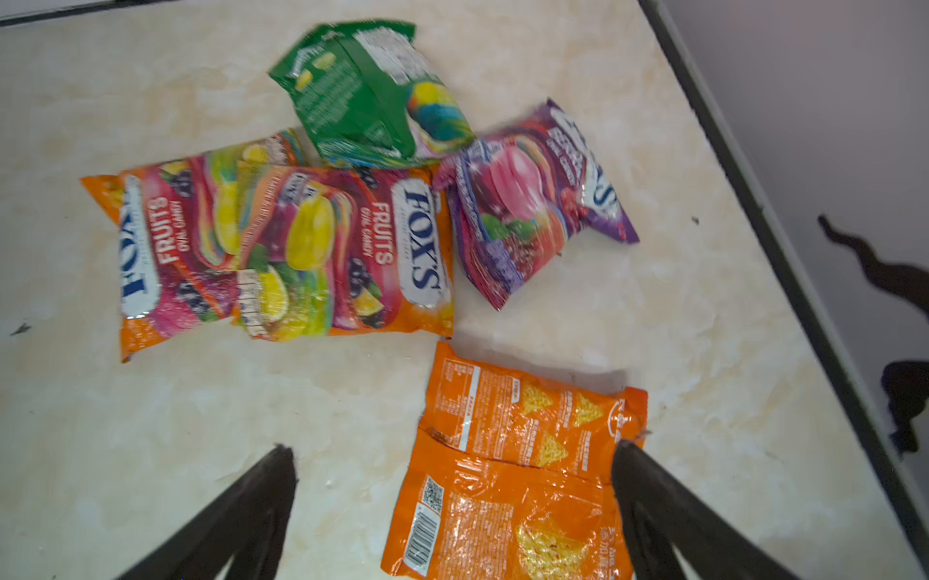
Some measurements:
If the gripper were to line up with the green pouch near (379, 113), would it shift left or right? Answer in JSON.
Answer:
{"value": "left"}
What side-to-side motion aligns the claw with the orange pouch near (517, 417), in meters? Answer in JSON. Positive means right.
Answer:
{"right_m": 0.040}
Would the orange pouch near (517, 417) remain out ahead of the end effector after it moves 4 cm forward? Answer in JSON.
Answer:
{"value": true}
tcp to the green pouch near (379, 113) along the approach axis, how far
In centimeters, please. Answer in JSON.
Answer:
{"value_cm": 21.8}
